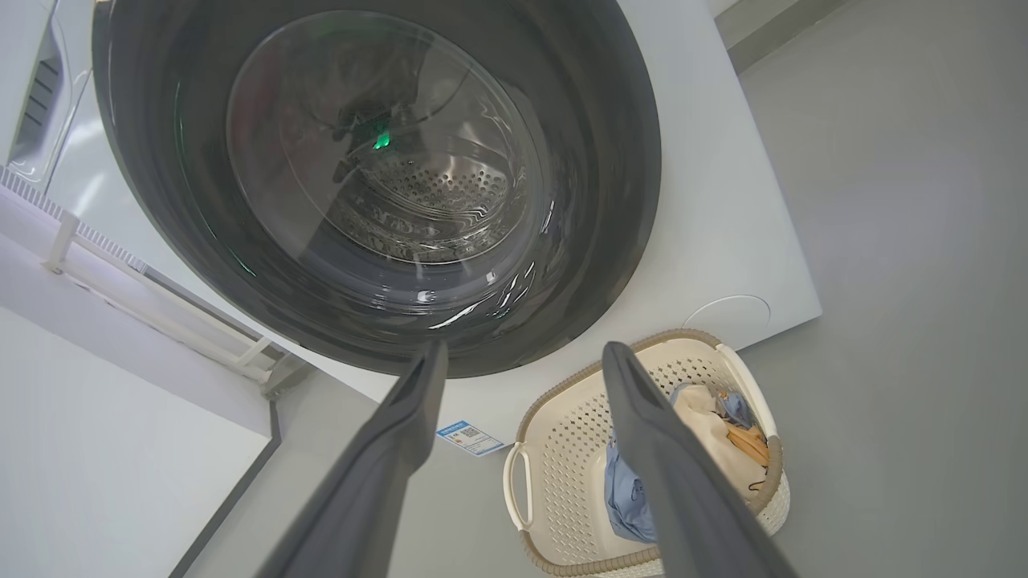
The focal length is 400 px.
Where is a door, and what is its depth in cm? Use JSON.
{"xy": [611, 159], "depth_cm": 30.3}
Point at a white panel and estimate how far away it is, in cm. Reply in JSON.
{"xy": [96, 433], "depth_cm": 108.9}
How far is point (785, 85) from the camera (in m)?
0.806
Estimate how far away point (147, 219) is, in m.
0.366
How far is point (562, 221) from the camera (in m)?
0.359
